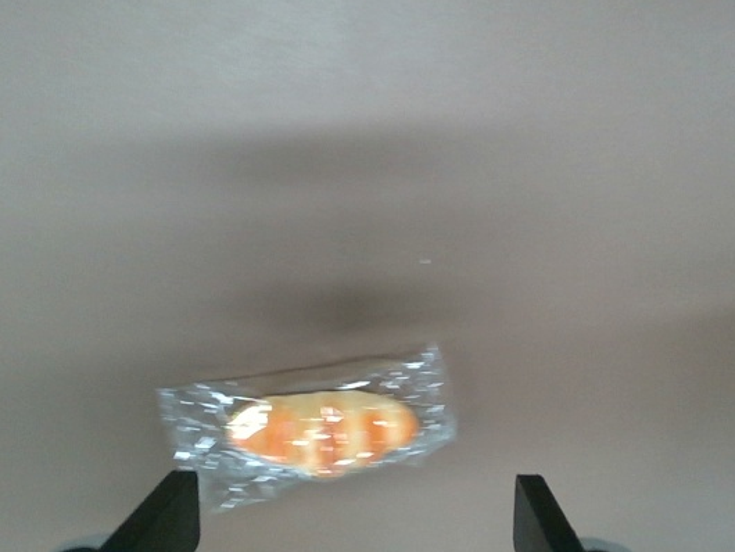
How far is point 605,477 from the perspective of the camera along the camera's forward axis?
45.7cm

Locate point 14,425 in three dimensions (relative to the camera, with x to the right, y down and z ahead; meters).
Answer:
(-0.240, 0.101, 0.373)

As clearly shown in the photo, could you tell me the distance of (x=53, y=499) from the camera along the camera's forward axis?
393 mm

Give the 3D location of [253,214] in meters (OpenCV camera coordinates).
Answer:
(-0.074, -0.040, 0.355)

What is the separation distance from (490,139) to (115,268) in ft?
0.85

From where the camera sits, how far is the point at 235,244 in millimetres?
360

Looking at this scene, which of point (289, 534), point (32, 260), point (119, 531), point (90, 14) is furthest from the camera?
point (289, 534)

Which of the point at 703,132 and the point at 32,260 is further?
the point at 703,132

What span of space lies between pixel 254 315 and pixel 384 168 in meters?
0.14

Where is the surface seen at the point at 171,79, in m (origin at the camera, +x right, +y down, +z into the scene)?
(-0.116, -0.117, 0.325)

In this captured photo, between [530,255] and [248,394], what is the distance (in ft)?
0.74

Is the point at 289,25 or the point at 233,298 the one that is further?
the point at 233,298

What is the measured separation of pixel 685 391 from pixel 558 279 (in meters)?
0.17

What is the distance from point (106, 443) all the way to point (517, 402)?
0.31m

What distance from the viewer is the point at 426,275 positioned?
0.38 metres

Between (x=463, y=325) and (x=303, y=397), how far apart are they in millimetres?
129

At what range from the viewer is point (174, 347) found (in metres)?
0.38

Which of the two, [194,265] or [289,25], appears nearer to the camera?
[289,25]

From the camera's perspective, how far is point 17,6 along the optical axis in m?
0.30

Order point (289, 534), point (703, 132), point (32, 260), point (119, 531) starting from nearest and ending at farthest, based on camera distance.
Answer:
point (119, 531)
point (32, 260)
point (703, 132)
point (289, 534)

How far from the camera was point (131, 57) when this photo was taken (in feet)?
1.05

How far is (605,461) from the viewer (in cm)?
45.2

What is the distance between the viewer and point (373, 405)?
398mm
